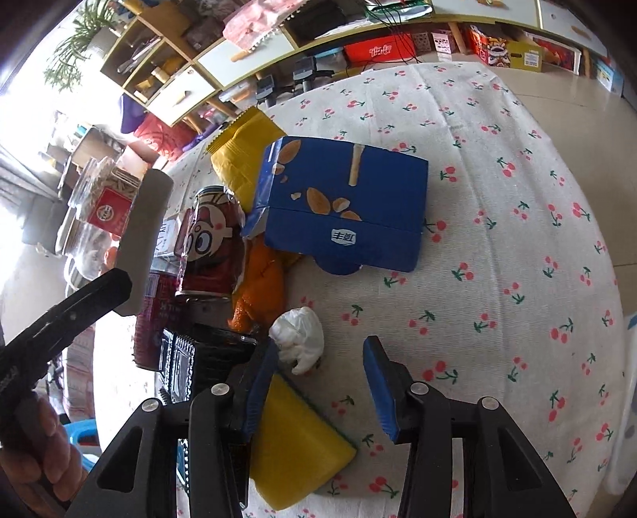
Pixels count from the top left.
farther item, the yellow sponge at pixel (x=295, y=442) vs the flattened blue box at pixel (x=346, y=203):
The flattened blue box
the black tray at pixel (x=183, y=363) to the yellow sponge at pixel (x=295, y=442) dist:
6.8 centimetres
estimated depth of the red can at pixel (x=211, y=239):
14.8 centimetres
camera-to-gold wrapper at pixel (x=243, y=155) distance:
14.6 centimetres
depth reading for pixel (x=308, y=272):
15.6 centimetres
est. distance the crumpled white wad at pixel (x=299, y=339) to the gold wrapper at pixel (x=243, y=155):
12.4 centimetres
